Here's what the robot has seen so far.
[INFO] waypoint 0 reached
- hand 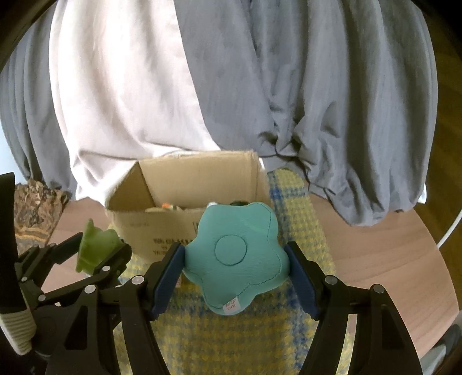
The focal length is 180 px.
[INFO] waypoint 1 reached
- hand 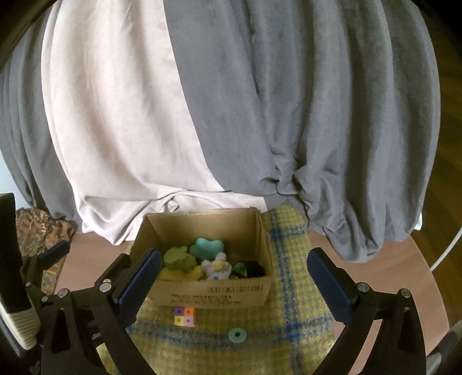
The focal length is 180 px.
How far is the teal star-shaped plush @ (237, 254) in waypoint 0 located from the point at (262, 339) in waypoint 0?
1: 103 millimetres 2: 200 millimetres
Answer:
2
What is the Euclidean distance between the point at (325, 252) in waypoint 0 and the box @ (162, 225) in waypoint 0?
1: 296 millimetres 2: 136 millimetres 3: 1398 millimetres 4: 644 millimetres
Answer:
1
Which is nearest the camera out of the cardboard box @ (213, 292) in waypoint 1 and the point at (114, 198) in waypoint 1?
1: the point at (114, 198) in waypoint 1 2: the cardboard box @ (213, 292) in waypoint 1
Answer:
2
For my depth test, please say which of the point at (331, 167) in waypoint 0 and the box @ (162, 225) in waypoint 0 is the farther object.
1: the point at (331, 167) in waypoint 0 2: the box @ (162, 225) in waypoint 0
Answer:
1
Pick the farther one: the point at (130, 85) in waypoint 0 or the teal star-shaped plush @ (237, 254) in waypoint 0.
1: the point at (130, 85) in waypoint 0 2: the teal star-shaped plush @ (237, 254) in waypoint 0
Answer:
1
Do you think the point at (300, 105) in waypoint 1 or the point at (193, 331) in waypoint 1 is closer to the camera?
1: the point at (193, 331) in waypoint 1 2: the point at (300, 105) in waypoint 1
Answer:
1
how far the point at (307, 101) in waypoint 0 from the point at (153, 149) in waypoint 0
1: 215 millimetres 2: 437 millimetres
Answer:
2
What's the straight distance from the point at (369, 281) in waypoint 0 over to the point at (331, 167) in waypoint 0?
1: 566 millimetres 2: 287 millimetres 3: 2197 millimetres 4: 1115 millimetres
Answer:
2
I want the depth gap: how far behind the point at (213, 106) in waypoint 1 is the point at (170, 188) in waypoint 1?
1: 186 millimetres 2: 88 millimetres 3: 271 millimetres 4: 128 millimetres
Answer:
1
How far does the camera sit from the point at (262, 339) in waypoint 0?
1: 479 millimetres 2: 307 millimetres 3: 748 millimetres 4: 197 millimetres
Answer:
4
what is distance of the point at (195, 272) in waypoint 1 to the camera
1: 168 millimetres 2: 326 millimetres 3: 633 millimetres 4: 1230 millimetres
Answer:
2
